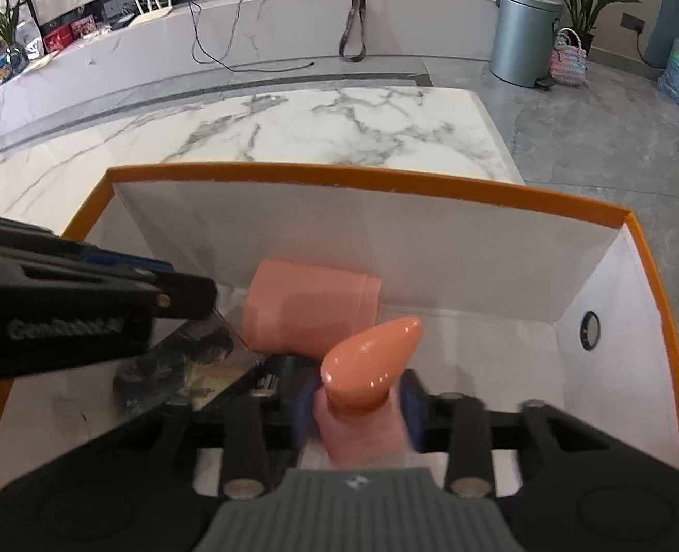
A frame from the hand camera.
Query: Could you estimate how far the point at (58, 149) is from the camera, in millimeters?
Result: 455mm.
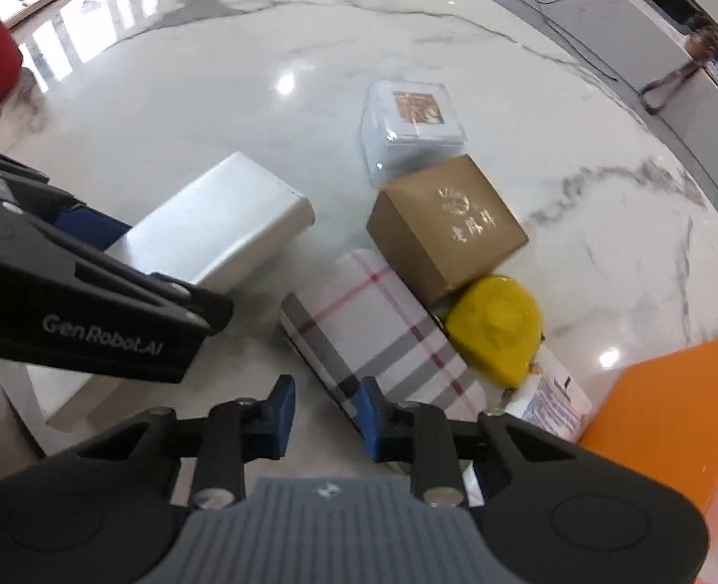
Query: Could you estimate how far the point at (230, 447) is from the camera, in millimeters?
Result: 71mm.
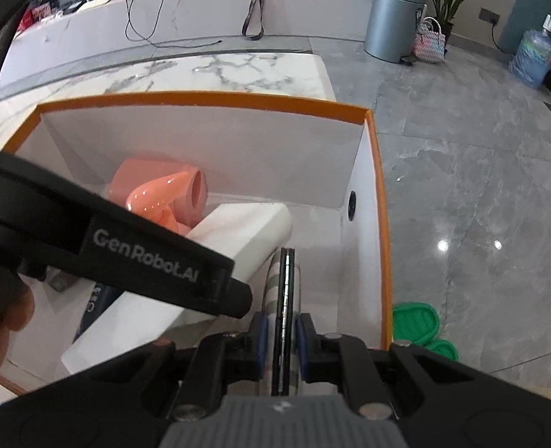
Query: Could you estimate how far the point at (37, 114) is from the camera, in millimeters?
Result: 223mm.
